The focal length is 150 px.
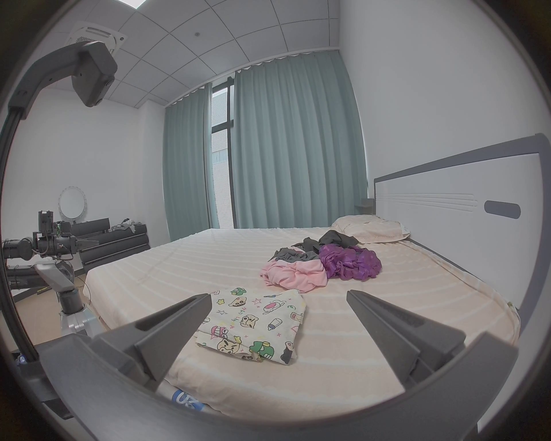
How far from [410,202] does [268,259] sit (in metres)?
0.912

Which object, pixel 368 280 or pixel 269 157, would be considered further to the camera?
pixel 269 157

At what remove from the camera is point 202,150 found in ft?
6.759

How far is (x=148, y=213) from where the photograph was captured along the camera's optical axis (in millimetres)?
2130

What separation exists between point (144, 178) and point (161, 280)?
2.497 meters

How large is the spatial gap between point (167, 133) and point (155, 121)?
14.19 inches

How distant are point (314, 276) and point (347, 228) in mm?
588

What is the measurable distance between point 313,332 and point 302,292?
17.0 centimetres

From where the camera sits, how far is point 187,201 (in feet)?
7.485

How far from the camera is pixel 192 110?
2026 millimetres

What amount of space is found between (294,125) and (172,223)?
2.635 metres

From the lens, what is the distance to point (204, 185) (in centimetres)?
213.1

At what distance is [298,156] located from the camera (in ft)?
5.624

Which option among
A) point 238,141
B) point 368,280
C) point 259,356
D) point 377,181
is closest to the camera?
point 259,356

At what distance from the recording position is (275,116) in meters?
1.708

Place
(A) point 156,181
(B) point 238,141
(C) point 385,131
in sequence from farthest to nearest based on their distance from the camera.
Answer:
(A) point 156,181
(B) point 238,141
(C) point 385,131

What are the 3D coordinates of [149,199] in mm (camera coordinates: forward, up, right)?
(2134, 387, -2226)

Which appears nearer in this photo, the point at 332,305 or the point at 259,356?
the point at 259,356

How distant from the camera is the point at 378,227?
0.838m

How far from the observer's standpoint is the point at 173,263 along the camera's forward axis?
0.749 metres

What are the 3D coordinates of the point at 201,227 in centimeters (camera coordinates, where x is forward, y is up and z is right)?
(227.7, -11.1, -120.4)

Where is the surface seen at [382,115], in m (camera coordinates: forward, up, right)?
(0.896, 0.866, 0.888)

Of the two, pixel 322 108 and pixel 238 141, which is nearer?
pixel 322 108
